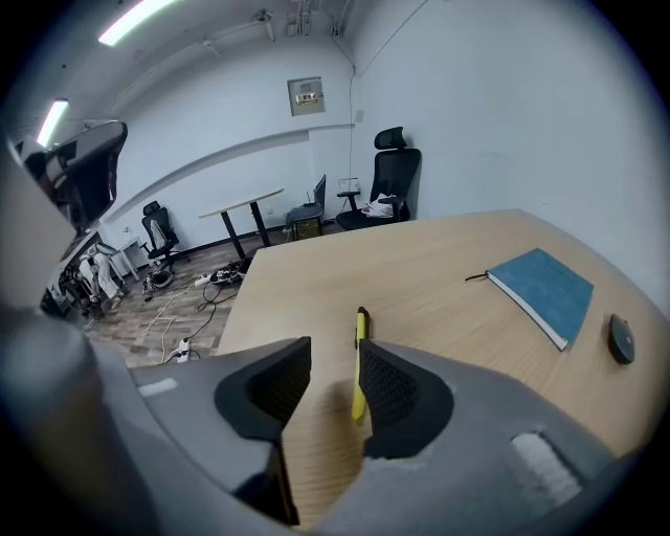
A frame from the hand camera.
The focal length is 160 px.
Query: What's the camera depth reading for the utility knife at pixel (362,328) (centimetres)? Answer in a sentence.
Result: It's roughly 13.8 cm from the lens.
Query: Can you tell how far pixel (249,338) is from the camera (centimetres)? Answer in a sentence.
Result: It's about 15.2 cm away.
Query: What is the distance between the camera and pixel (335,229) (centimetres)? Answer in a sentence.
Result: I'd estimate 229.2 cm.
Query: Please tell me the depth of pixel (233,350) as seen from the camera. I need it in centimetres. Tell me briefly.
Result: 13.9 cm from the camera.
